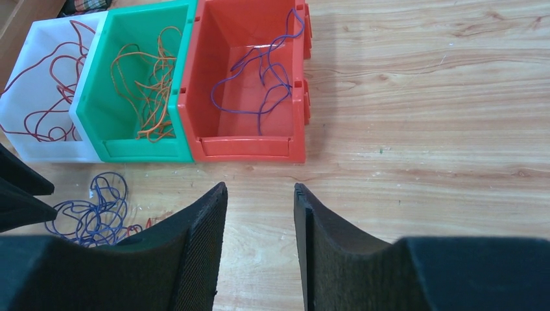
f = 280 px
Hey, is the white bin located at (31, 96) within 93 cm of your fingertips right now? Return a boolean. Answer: True
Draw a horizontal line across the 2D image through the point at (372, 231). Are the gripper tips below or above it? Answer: Above
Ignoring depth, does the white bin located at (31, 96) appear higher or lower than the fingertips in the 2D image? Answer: Higher
